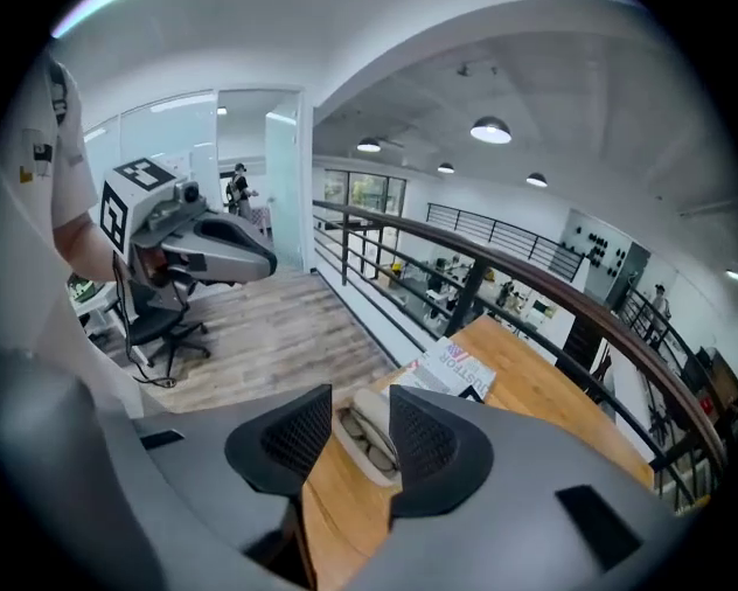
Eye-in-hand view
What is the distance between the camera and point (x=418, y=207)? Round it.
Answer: 7.15 m.
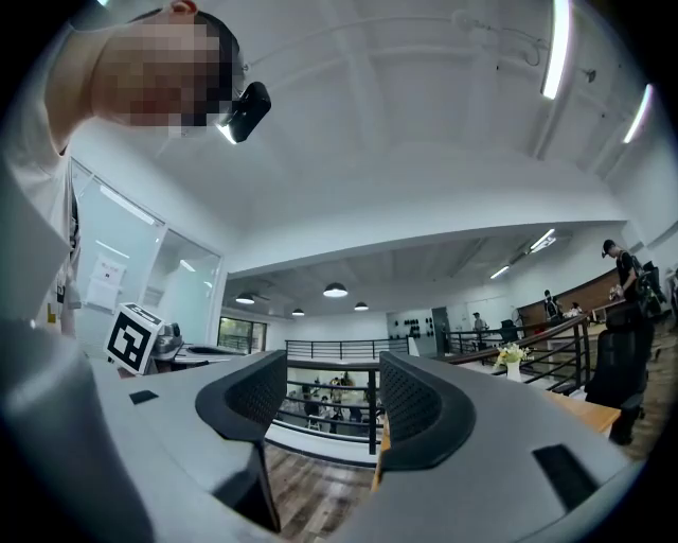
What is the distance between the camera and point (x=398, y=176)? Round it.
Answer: 2.02 m.
